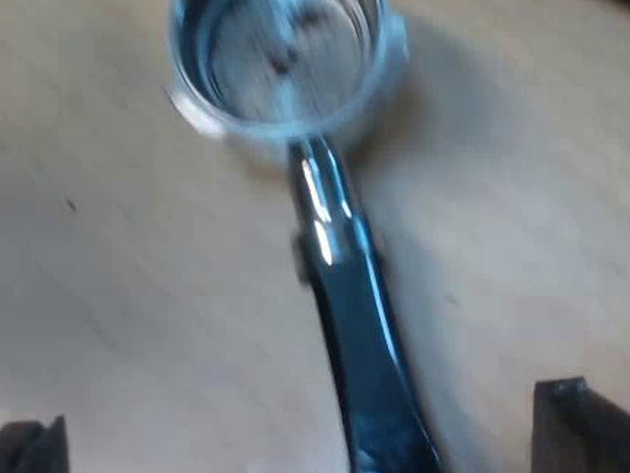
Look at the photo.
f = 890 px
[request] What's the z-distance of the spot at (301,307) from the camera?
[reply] Approximately 257 millimetres.
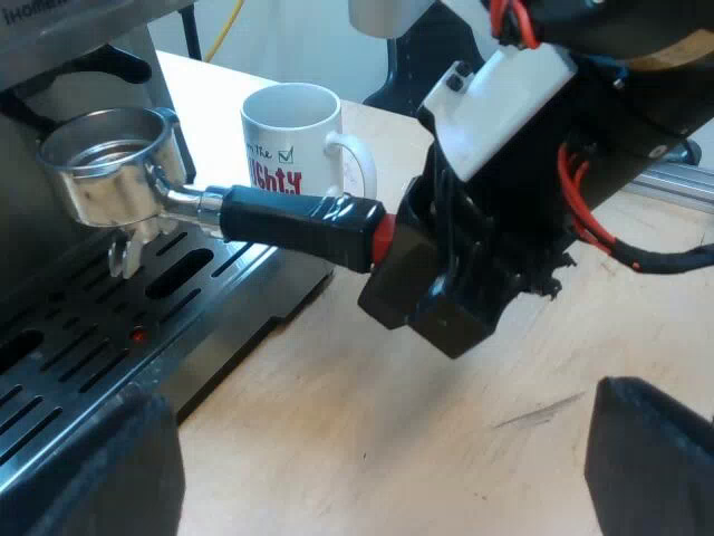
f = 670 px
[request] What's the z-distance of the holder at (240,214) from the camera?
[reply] Approximately 321 millimetres.
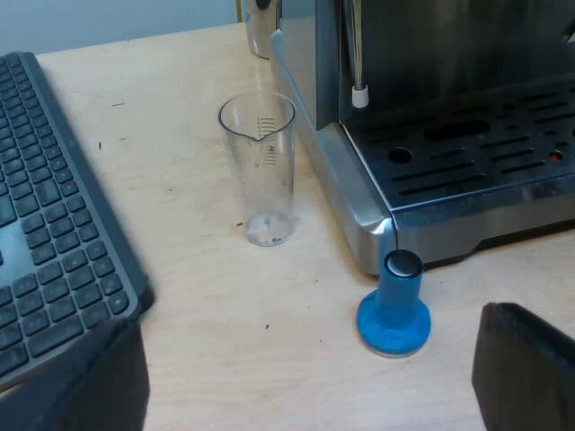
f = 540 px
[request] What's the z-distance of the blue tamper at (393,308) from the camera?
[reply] Approximately 344 millimetres.
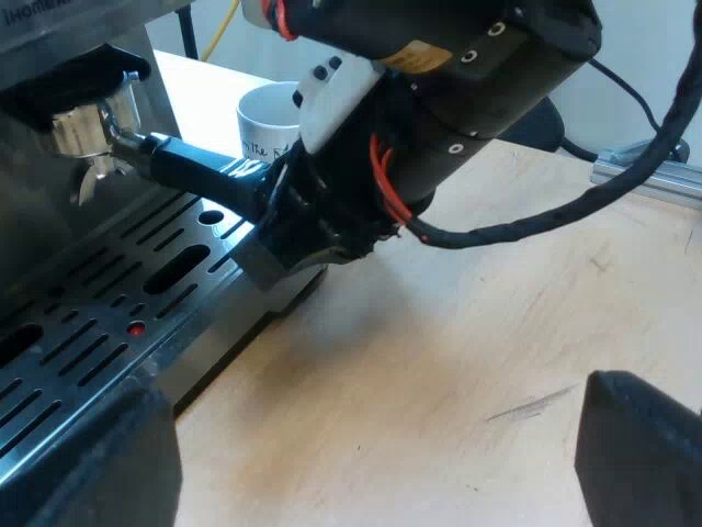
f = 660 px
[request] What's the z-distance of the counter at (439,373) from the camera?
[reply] Approximately 450 millimetres.
